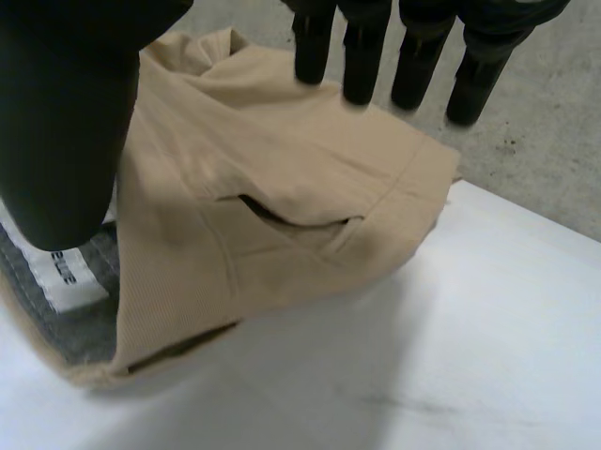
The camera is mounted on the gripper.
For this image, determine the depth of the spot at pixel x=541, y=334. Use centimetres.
about 20.8 cm
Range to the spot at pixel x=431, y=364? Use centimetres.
about 16.0 cm
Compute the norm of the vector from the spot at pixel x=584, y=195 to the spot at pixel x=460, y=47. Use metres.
about 0.275 m
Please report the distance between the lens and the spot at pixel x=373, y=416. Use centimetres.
about 13.1 cm
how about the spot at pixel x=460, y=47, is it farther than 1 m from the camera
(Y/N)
N
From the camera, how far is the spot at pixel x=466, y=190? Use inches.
about 20.3 in
